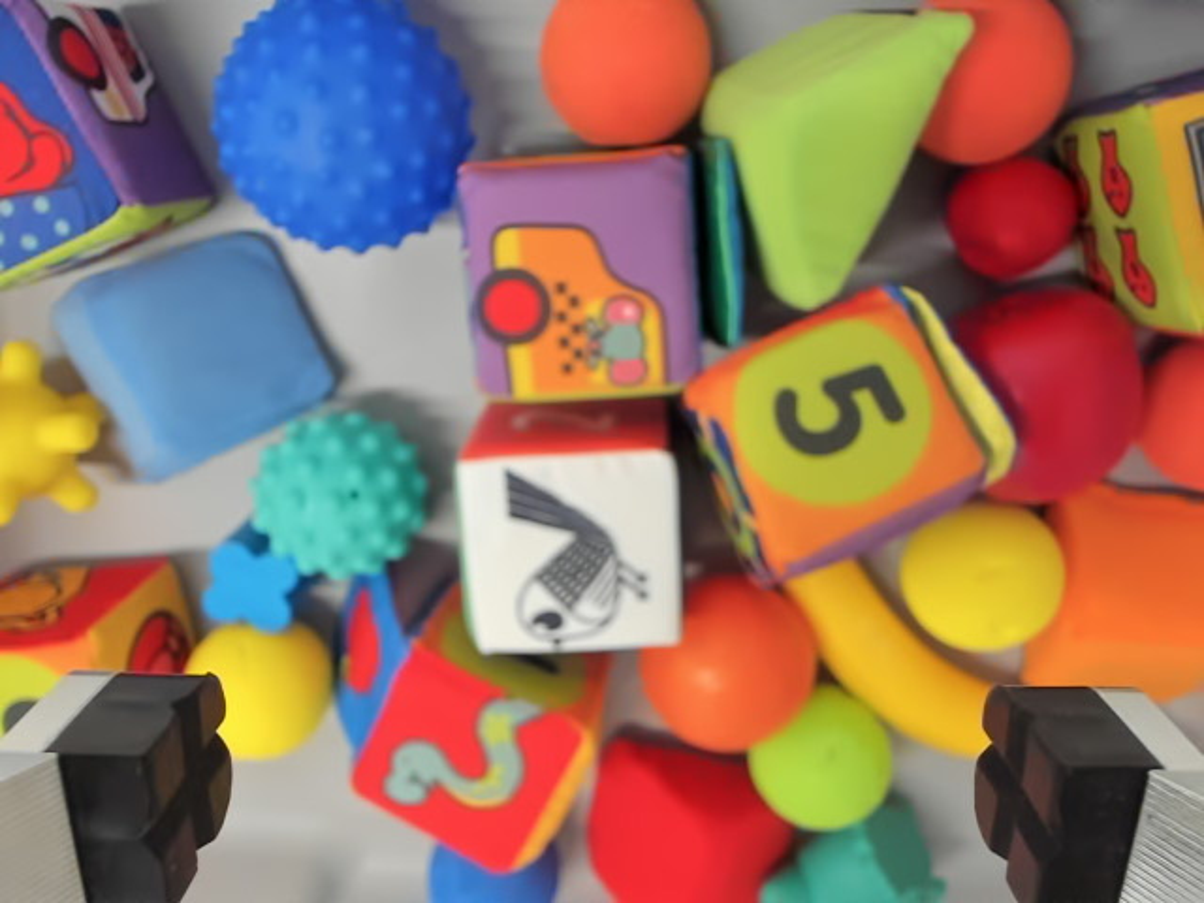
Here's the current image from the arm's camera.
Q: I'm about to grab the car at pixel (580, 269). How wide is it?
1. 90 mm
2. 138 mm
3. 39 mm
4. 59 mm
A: 4.
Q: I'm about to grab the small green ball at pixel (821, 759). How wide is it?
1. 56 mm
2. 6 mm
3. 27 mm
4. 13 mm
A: 1.
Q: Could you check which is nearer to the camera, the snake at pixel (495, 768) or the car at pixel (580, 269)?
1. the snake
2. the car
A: 2.
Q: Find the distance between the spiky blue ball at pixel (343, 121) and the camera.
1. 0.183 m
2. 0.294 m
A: 2.
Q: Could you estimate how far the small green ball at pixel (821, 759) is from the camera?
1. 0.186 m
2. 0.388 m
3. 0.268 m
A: 2.
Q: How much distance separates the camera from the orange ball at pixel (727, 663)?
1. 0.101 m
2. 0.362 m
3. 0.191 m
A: 2.
